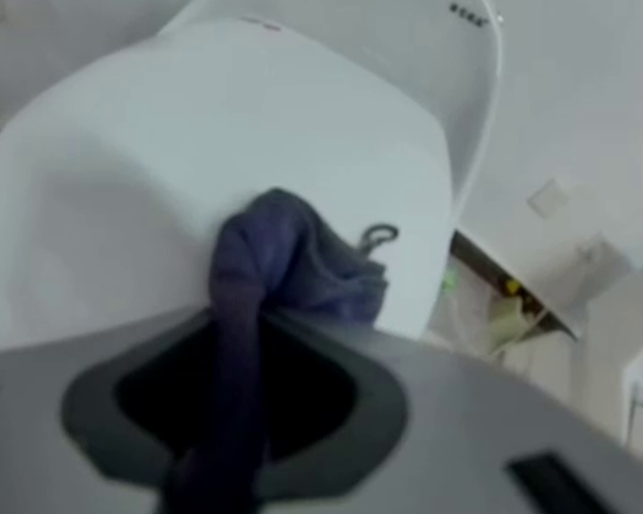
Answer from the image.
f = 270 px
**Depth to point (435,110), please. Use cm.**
It's about 31.4 cm away.

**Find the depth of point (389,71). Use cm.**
It's 30.7 cm away.

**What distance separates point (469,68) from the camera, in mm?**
It's roughly 273 mm from the lens.

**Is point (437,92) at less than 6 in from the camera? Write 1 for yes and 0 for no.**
0

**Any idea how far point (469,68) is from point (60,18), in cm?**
About 84.4 cm.

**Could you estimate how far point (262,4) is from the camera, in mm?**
Approximately 248 mm.

